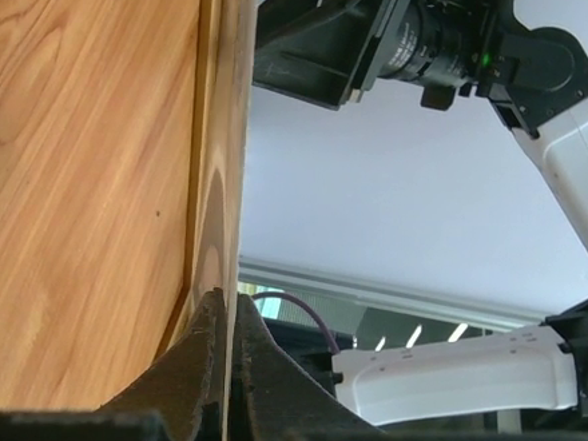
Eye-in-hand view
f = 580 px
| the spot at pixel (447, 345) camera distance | 0.531 meters |
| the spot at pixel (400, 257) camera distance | 0.865 meters |
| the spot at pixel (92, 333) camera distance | 0.244 meters |
